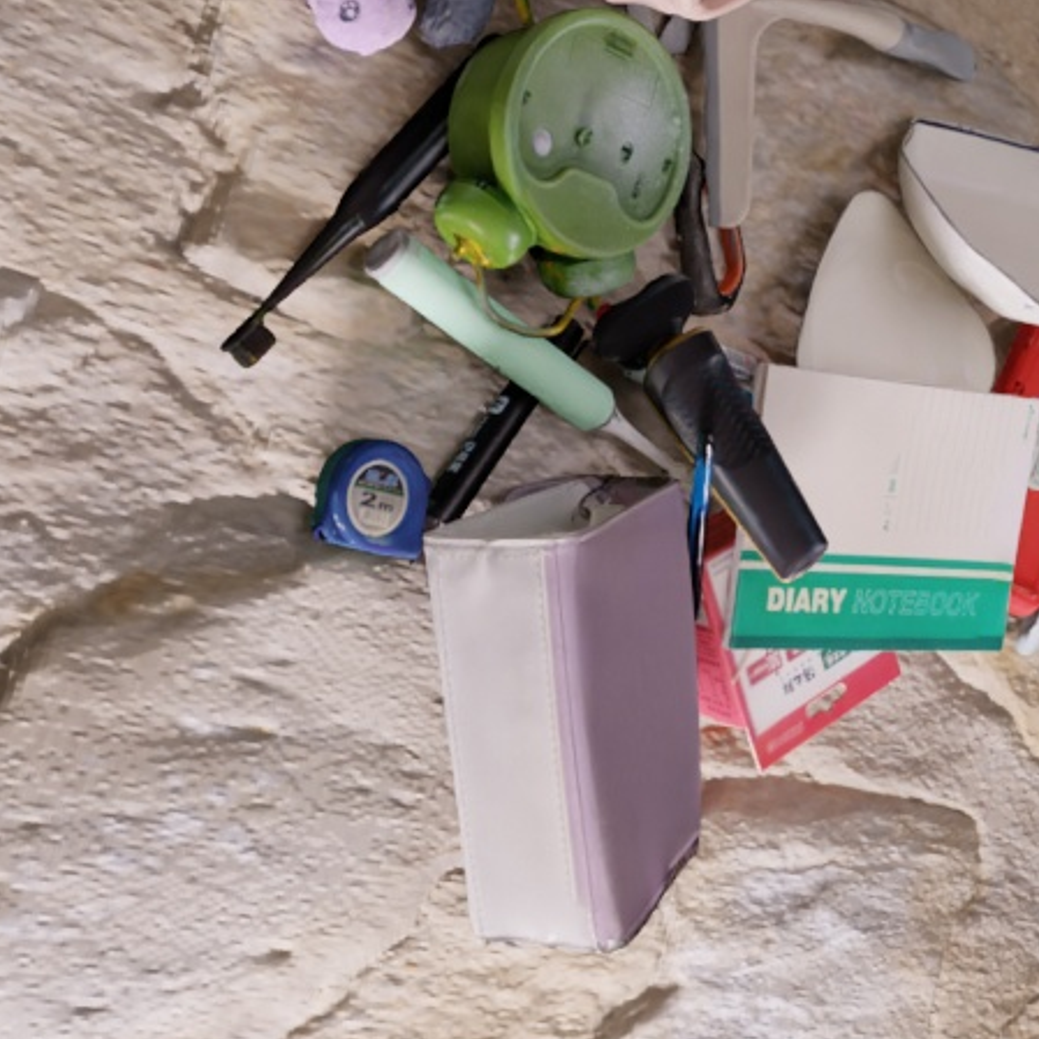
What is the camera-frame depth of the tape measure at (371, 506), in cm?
97.9
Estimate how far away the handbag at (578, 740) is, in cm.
101.9
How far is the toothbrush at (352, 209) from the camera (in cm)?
97.8
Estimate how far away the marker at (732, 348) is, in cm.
113.3
